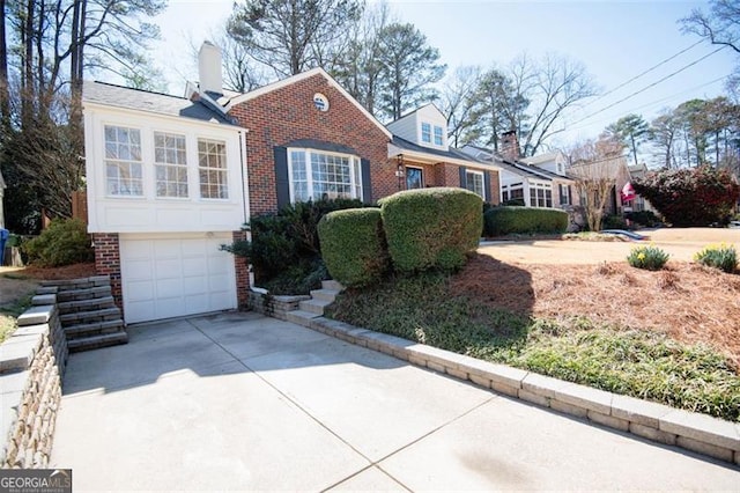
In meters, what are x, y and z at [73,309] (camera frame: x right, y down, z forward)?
(-5.14, 1.09, 5.98)

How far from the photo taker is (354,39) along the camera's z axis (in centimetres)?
1916

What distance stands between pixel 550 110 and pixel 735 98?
11262 millimetres

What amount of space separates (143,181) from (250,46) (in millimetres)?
13507

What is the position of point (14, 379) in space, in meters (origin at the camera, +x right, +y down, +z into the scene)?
(-2.56, 0.95, 2.49)

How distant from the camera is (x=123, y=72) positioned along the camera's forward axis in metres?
17.0

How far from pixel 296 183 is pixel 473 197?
5511 millimetres

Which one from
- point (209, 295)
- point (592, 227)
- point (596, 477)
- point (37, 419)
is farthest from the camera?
point (592, 227)

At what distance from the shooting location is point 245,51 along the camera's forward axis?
59.1ft

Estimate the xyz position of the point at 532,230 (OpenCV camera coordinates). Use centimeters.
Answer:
(664, -64, 1411)

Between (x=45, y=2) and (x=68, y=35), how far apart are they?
63.3 inches

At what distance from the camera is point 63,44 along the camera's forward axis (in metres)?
16.2

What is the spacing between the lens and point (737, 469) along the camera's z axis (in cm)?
214

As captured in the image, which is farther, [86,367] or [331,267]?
[331,267]

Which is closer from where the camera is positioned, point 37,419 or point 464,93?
point 37,419

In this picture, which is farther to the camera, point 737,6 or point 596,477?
point 737,6

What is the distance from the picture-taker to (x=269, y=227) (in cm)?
832

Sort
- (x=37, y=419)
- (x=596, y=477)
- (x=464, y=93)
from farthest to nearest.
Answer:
(x=464, y=93), (x=37, y=419), (x=596, y=477)

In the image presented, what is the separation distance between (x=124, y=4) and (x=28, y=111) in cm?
759

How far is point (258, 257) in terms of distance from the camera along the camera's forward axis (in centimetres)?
817

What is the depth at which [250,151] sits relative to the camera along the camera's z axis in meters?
8.91

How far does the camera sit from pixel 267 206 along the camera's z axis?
910 centimetres

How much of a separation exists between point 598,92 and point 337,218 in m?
29.5
